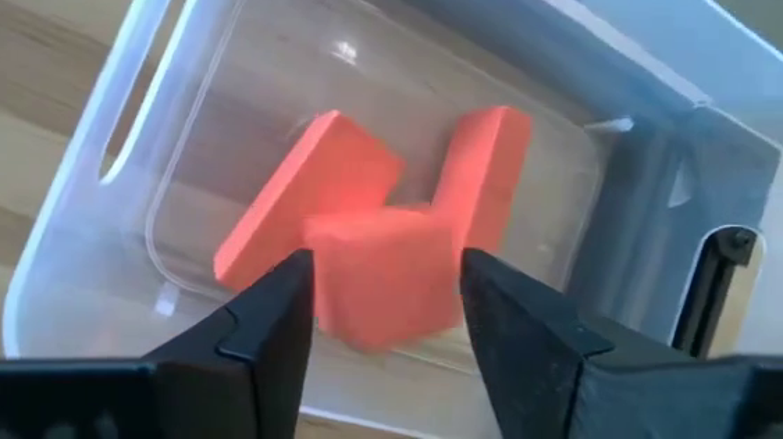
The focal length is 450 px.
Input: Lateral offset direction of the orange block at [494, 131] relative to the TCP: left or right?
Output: Measured against the claw, the orange block at [494, 131] lies right.
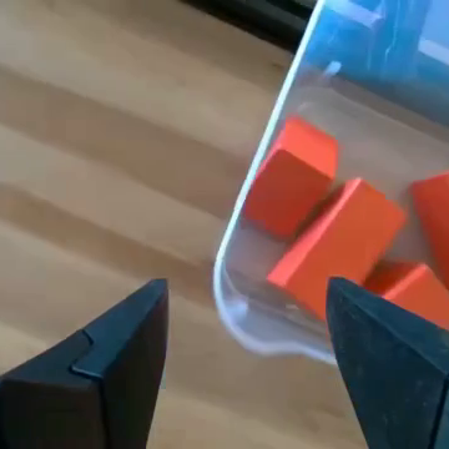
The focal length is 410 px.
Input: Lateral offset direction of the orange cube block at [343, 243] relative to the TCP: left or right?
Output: Measured against the claw, the orange cube block at [343, 243] lies right.
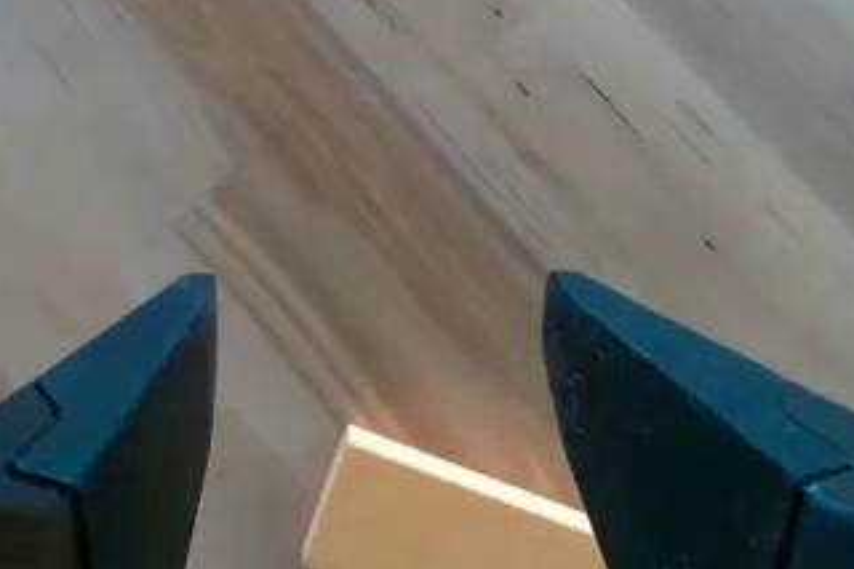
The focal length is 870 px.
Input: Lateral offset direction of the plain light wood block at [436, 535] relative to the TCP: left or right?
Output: Measured against the claw, the plain light wood block at [436, 535] lies right.
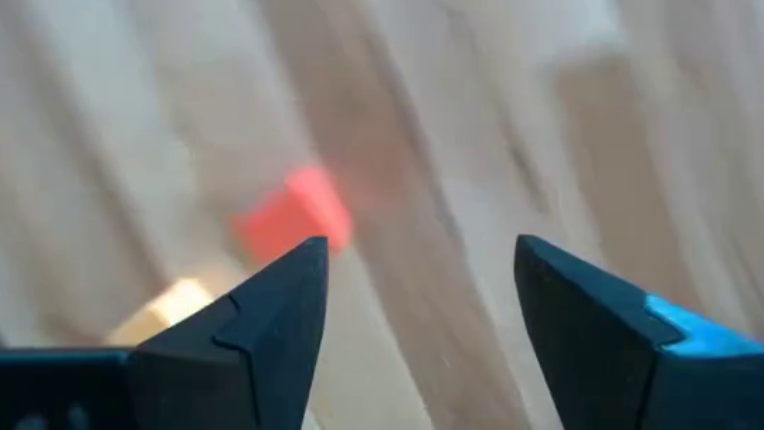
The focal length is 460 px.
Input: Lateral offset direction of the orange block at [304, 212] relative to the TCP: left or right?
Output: Measured against the claw, the orange block at [304, 212] lies left.
